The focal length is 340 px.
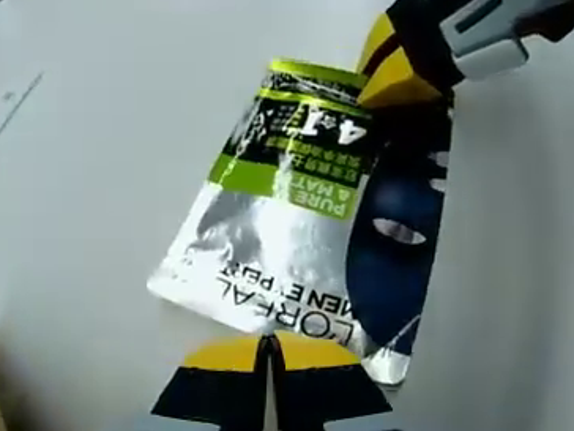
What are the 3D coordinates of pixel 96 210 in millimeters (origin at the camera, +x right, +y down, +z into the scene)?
(-110, -1, 171)

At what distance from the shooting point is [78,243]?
164mm

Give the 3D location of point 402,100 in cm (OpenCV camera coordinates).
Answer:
(6.2, -6.0, 16.2)

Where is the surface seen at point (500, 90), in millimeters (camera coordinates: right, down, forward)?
(145, -79, 179)

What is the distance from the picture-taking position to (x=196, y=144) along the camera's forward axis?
18.3 cm

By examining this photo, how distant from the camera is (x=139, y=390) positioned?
0.13 m

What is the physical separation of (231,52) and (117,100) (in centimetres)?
9.0

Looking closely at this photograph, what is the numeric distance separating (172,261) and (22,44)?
1.318 ft

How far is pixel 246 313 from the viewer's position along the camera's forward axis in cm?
14.1

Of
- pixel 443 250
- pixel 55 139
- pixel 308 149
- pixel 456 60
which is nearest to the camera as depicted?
pixel 456 60

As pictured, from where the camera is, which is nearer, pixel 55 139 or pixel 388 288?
pixel 388 288

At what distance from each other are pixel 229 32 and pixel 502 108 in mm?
205

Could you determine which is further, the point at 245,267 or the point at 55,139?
the point at 55,139

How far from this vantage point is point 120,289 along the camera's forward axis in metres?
0.15

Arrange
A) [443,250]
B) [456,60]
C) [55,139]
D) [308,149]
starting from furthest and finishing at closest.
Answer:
[55,139], [308,149], [443,250], [456,60]

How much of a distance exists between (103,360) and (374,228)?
14.7 cm

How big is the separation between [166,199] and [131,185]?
1.05 inches

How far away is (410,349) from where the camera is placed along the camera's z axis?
0.13m

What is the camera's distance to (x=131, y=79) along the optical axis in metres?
0.22

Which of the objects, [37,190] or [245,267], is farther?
[37,190]

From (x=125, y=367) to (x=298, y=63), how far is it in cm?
20.3

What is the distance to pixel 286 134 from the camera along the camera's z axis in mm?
178

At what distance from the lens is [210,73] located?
20.8 cm
